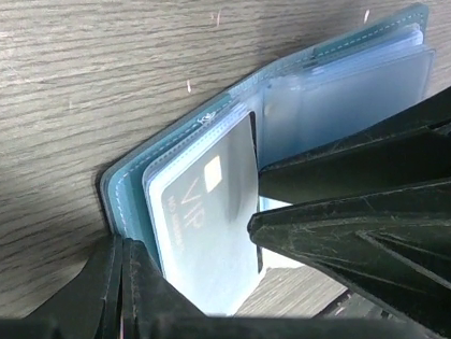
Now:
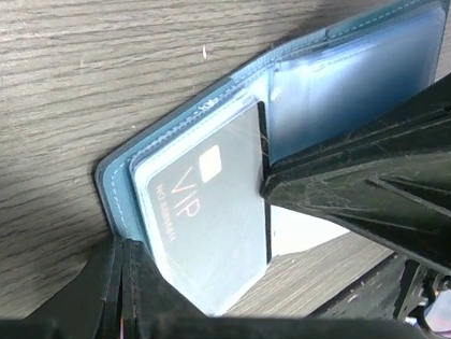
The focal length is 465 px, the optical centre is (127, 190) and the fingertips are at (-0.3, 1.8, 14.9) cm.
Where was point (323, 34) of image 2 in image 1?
[311, 52]
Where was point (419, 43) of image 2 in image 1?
[401, 65]
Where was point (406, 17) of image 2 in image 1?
[387, 38]
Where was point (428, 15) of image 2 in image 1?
[408, 37]
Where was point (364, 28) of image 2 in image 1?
[349, 47]
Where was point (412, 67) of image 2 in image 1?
[397, 87]
